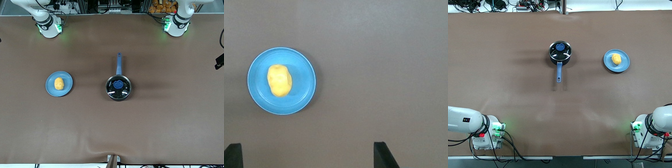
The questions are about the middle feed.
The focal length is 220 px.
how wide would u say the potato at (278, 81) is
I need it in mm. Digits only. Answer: 64
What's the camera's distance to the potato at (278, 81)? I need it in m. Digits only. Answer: 0.61
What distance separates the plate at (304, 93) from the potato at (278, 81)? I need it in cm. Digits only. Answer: 9
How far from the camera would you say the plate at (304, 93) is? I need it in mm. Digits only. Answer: 652
